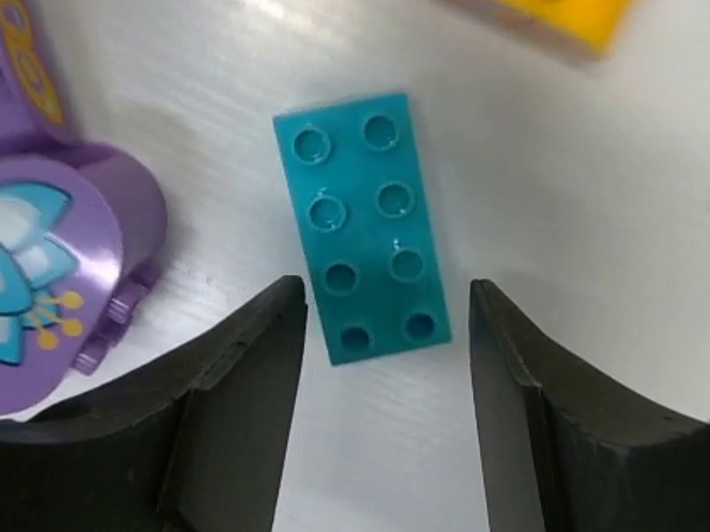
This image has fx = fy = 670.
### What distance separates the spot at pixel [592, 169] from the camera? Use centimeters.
17.0

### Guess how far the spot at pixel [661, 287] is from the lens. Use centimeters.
18.0

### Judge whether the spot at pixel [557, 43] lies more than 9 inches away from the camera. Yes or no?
No.

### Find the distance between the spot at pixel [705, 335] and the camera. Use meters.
0.184

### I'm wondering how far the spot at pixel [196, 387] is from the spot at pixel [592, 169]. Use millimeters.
124

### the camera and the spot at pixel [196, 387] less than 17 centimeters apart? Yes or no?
Yes.

